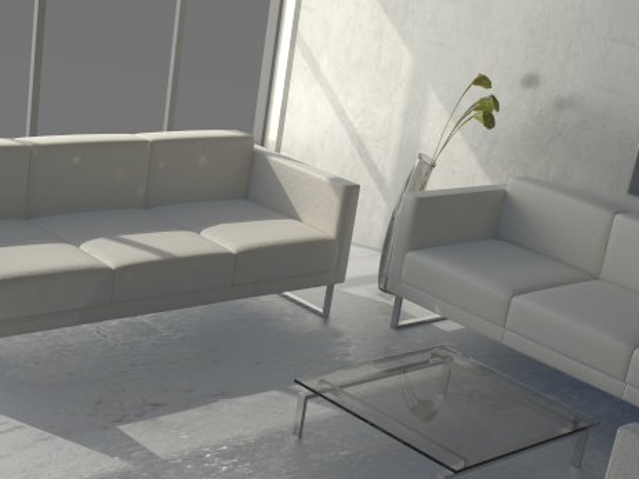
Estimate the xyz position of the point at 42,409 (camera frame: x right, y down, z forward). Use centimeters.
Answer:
(-92, 56, 403)

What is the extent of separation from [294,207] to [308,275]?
376 millimetres

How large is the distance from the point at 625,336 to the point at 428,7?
224 centimetres

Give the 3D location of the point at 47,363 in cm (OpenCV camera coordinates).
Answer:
(-98, 45, 439)

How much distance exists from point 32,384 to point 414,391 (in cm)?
132

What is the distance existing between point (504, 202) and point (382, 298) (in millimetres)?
707

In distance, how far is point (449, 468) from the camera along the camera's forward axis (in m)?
3.64

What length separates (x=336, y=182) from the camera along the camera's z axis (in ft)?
16.9

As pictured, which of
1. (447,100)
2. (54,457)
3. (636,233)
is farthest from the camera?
(447,100)

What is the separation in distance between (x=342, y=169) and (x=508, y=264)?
65.8 inches

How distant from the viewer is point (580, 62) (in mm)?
5451

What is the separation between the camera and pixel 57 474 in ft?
11.9

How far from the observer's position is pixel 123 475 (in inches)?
145

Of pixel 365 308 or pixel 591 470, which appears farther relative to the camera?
pixel 365 308

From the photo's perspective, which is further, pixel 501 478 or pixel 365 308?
pixel 365 308

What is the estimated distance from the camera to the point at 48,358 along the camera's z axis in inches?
175

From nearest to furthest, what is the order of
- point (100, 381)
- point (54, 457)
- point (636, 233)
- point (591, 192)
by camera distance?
point (54, 457)
point (100, 381)
point (636, 233)
point (591, 192)

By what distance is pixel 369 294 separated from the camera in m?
5.68

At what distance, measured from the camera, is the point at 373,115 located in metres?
6.38

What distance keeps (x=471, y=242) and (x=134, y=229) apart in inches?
59.8

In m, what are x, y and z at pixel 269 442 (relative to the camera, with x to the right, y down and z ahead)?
(-0.17, 0.68, 4.04)

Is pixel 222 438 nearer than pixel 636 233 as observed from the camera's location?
Yes

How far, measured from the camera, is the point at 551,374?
16.5 feet
